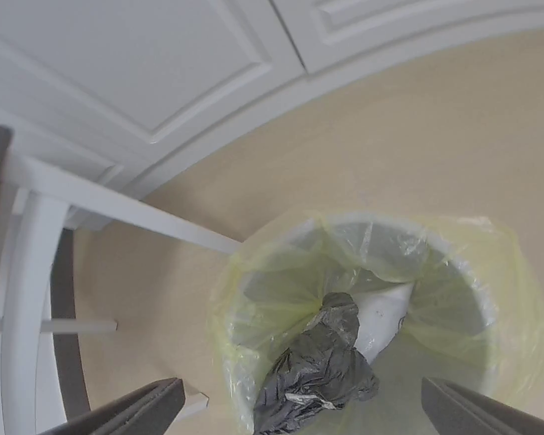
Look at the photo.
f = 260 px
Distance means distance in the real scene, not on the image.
Q: How far from the spot at pixel column 322, row 86 is the spot at pixel column 471, row 73? No need to be exact.
A: 32 cm
Q: Calculate the distance from the spot at pixel column 187, row 425 to the spot at pixel column 207, row 251. No need to be exact.
A: 41 cm
Q: If I'm looking through this camera, how far away is the spot at pixel column 402, row 74? No need to be exact.
A: 48 cm
Q: depth of the spot at pixel column 187, row 425
No need to be exact.
A: 47 cm
Q: Can you tell me which is farther away, the spot at pixel column 207, row 251 or the spot at pixel column 371, row 29?
A: The spot at pixel column 207, row 251
